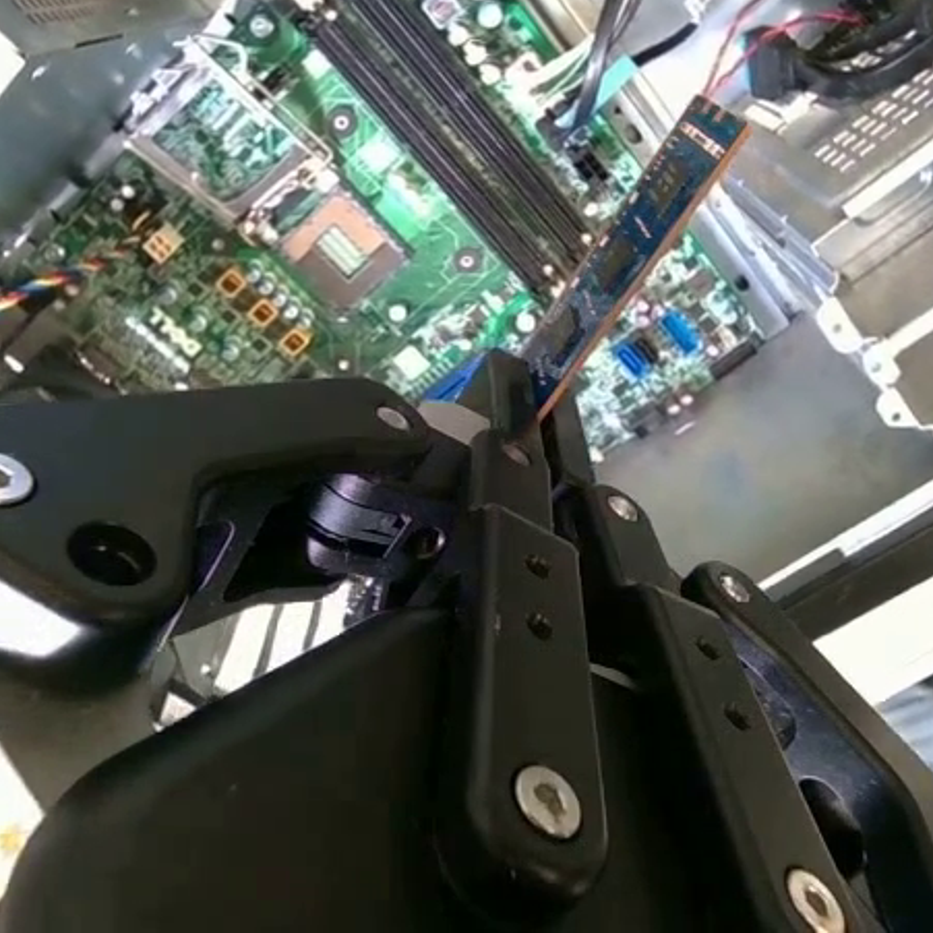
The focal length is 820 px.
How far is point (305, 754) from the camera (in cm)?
6.5
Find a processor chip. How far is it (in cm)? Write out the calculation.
Position in the image: (344, 249)
Endpoints: (311, 215), (372, 288)
Span in pixels = √((372 − 311)² + (288 − 215)²) = 95 px
Physical span ≈ 3.9 cm
Depth = focal length × physical span ÷ span in pixels = 820 × 3.9 ÷ 95 = 33.7 cm
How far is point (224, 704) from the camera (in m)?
0.07
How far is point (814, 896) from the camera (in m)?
0.07
